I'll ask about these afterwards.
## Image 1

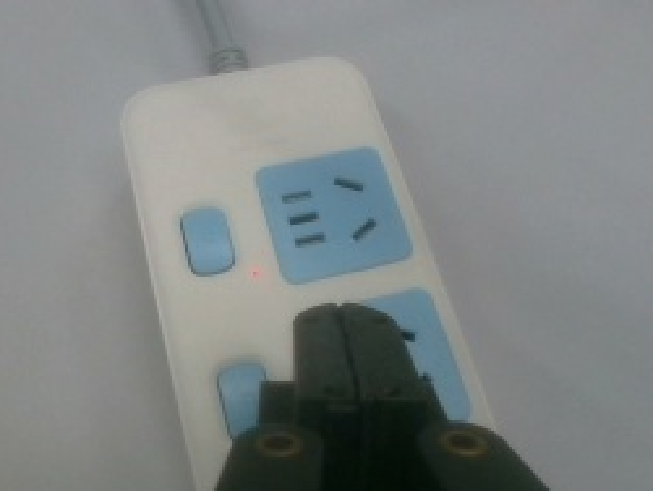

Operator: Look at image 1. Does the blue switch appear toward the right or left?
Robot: left
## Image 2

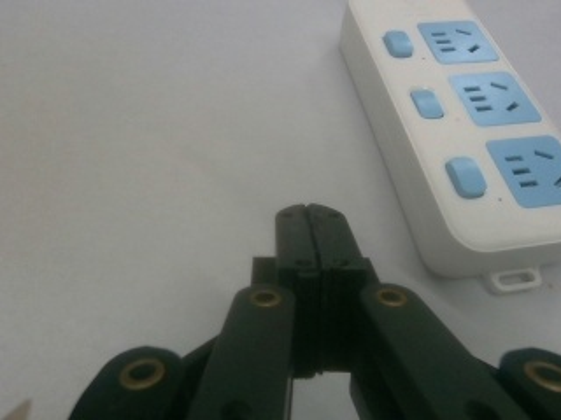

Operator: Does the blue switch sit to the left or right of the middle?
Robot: right
